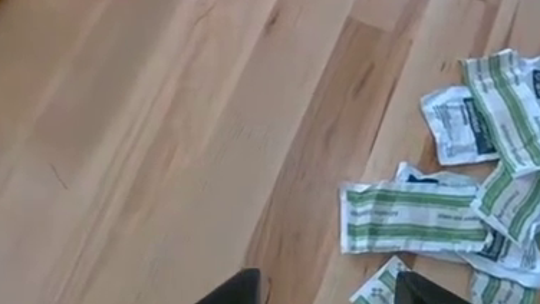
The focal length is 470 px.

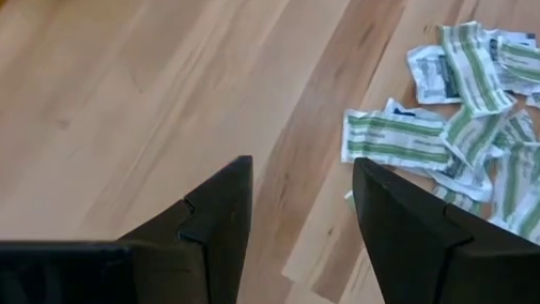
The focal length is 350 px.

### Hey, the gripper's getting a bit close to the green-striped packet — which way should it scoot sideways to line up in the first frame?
Right

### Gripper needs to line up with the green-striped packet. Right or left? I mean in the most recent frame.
Right

